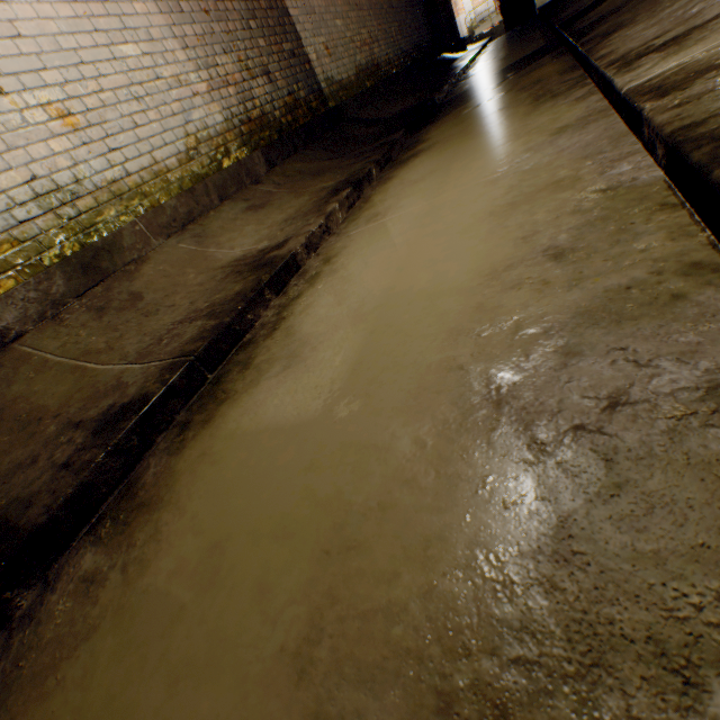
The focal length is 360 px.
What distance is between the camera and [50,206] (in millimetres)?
2400

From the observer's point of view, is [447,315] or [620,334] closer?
[620,334]

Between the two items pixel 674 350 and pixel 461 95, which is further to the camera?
pixel 461 95

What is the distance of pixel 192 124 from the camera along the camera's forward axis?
11.4ft

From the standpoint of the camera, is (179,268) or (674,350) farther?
(179,268)

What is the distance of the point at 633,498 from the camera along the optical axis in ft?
1.64

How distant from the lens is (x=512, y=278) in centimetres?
105

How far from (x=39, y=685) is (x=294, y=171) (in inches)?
169

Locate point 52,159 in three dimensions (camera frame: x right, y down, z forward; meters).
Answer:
(-2.09, -1.37, 2.45)

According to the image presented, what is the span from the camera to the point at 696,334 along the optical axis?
64cm

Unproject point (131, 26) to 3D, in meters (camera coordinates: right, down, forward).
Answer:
(-1.95, -2.84, 3.06)

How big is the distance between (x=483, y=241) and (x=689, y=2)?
207 centimetres

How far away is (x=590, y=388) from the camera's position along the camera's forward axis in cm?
66

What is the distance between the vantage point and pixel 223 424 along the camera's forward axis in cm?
121

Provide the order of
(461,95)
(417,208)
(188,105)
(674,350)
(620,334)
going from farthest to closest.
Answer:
(461,95), (188,105), (417,208), (620,334), (674,350)

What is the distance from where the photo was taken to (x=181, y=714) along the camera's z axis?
57 cm

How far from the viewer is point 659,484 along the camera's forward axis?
50 cm

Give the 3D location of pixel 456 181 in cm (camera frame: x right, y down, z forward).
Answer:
(55, -101, 204)

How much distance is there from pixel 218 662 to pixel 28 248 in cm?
278

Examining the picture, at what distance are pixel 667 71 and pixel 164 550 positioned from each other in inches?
90.6

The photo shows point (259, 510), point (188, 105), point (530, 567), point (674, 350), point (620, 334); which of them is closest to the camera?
point (530, 567)

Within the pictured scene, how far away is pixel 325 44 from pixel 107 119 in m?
4.73

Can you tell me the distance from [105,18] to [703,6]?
401cm
